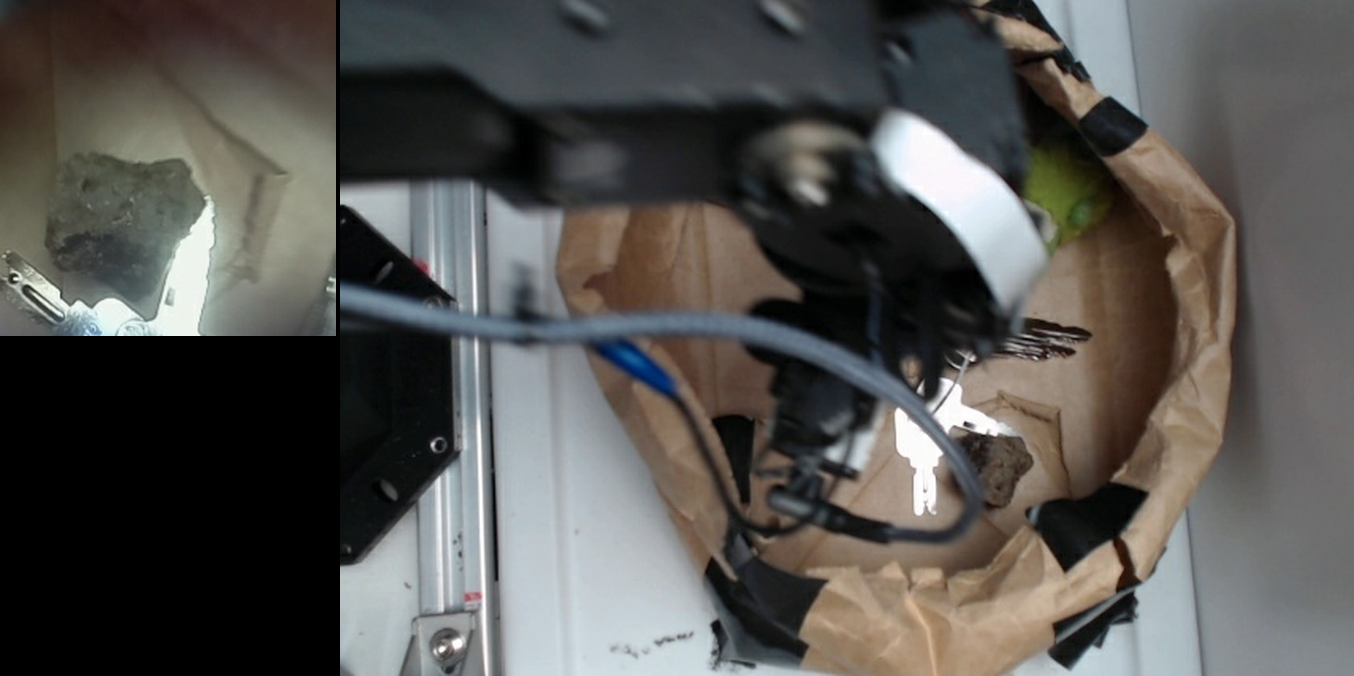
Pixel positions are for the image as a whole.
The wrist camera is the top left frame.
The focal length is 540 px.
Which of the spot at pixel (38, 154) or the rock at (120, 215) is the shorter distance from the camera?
rock at (120, 215)
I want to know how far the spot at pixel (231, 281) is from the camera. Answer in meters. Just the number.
0.130
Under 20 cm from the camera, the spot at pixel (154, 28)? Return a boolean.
true
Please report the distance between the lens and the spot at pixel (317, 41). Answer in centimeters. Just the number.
12.8
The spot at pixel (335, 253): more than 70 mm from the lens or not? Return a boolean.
true
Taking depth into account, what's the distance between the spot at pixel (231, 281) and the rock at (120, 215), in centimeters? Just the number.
3.7
